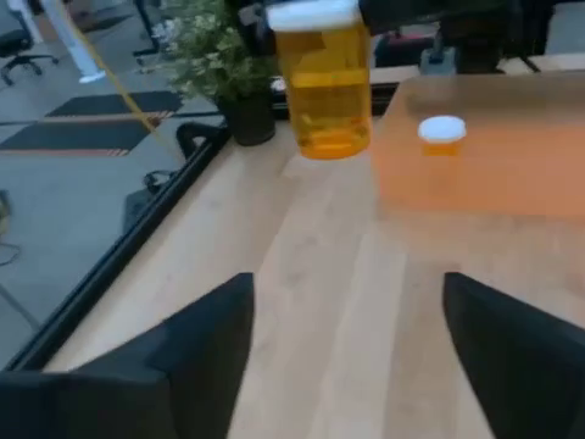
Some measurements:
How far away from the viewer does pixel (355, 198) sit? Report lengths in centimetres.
Roughly 44 cm.
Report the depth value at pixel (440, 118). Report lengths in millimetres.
It's roughly 403 mm from the lens.
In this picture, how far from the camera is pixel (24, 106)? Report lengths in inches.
It's roughly 154 in from the lens.
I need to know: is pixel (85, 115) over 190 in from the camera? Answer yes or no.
no
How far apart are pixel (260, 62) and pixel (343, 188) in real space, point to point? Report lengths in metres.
About 0.18 m.
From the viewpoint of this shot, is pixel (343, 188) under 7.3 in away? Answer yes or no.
no
